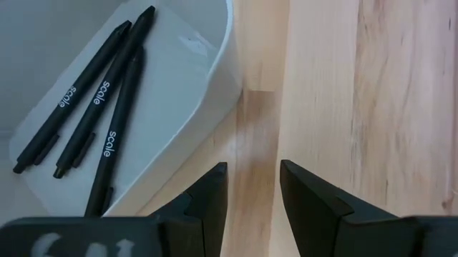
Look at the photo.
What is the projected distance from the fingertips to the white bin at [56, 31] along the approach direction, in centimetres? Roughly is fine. 7
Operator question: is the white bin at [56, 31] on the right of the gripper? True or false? false
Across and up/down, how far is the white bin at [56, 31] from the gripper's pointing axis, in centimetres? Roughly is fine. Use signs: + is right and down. (-13, -7)
